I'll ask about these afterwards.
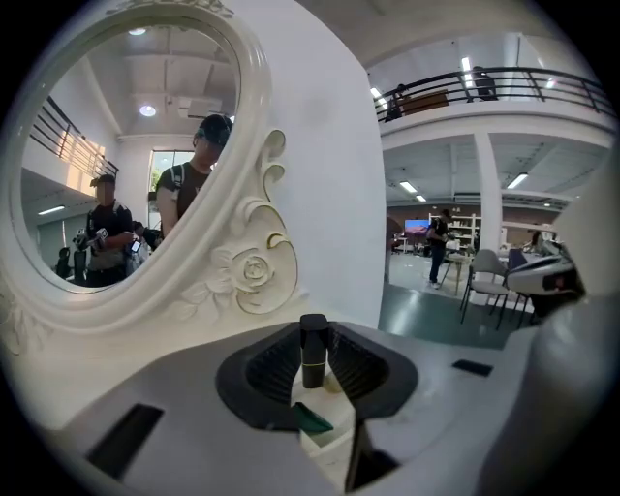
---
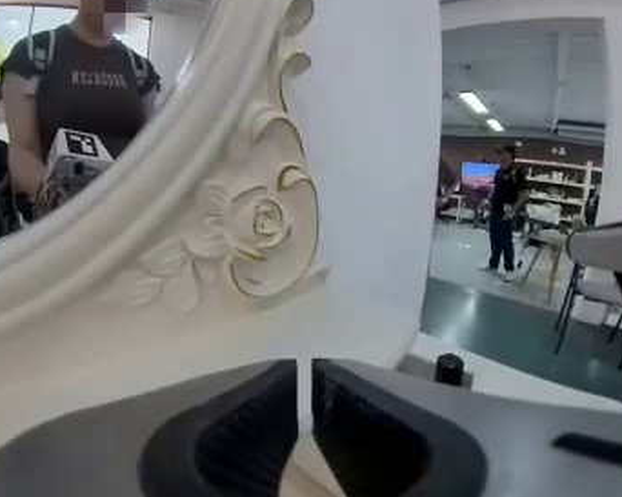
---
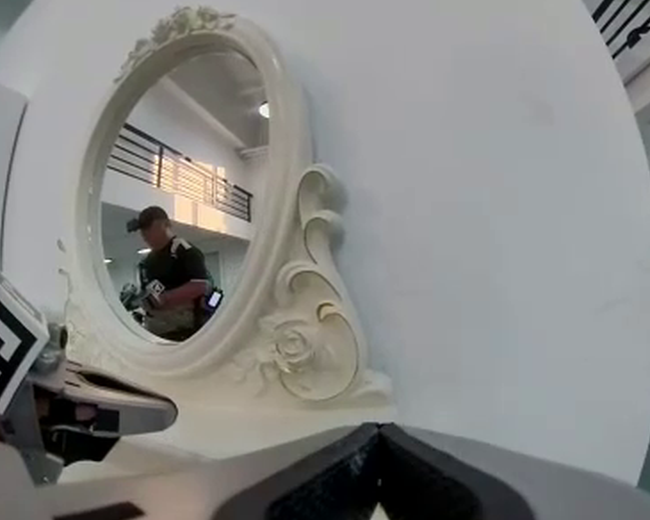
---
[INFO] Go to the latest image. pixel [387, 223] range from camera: 39.4 cm.
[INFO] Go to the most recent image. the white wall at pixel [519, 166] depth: 34.9 cm.
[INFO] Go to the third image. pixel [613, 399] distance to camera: 26.0 cm.
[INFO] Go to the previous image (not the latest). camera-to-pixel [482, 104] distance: 347.9 cm.
